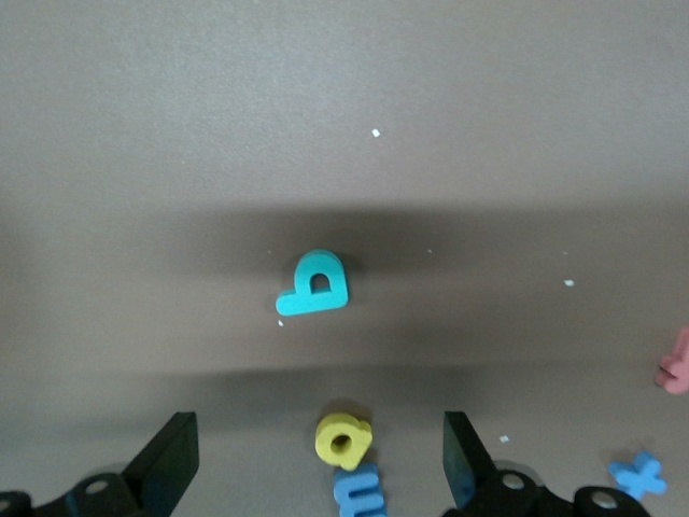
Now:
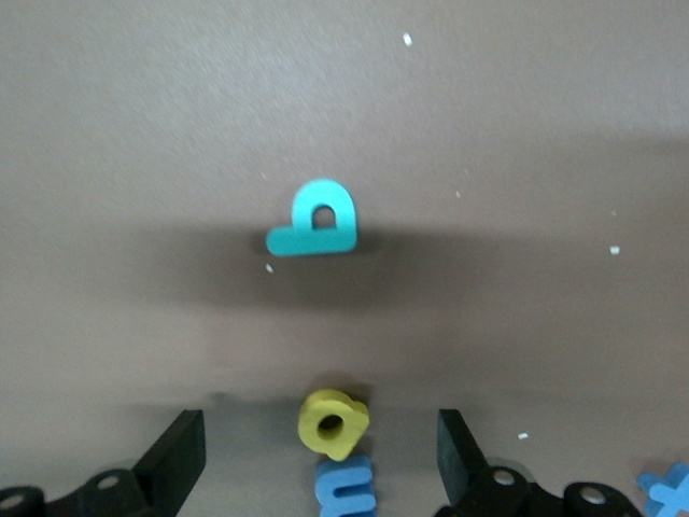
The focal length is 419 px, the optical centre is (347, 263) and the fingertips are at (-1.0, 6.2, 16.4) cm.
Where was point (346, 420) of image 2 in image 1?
[353, 437]
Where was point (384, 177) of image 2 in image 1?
[367, 244]
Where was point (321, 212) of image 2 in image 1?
[317, 279]
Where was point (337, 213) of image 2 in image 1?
[330, 279]
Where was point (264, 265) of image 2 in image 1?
[276, 321]
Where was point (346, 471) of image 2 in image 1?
[357, 477]
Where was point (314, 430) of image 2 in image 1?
[328, 447]
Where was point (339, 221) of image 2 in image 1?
[333, 285]
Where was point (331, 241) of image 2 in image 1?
[327, 301]
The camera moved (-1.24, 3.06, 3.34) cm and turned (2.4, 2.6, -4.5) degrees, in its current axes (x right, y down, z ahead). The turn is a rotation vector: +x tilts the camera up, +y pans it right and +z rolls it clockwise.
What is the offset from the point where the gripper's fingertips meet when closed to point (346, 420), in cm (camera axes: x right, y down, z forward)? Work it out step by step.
Same point in image 1: (353, 437)
Lens distortion: small
Without the rotation = (353, 437) rotated by (-2.4, -2.6, 4.5) degrees = (319, 457)
Shift in y = 457 - 420 = 37 px
Pixels from centre = 457 - 263 = 194 px
Depth = (focal length * move down - pixels from centre * move ahead) / shift = (419 * 3.06 - 194 * 3.34) / 37 = (1282.14 - 647.96) / 37 = 634.18 / 37 = 17.1 cm
Right of the camera = (x - centre x) * depth / focal length = (346 - 347) * 17.1 / 419 = 0.0 cm
Down from the camera = (y - centre y) * depth / focal length = (420 - 263) * 17.1 / 419 = 6.4 cm
Offset = (right, down, depth) - fingertips = (0.0, 6.4, 17.1) - (-1.0, 6.2, 16.4) = (1.0, 0.2, 0.7) cm
Between the fingers? maybe
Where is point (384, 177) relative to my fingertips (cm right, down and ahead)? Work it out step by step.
Same point in image 1: (367, 244)
Lens distortion: small
Without the rotation = (367, 244) rotated by (-2.4, -2.6, 4.5) degrees = (349, 262)
Shift in y = 262 - 177 = 85 px
Pixels from centre = 262 - 263 = -1 px
Depth = (focal length * move down - pixels from centre * move ahead) / shift = (419 * 3.06 - (-1) * 3.34) / 85 = (1282.14 - (-3.34)) / 85 = 1285.48 / 85 = 15.1 cm
Right of the camera = (x - centre x) * depth / focal length = (384 - 347) * 15.1 / 419 = 1.3 cm
Down from the camera = (y - centre y) * depth / focal length = (177 - 263) * 15.1 / 419 = -3.1 cm
Offset = (right, down, depth) - fingertips = (1.3, -3.1, 15.1) - (-1.0, 6.2, 16.4) = (2.3, -9.3, -1.3) cm
Between the fingers? no
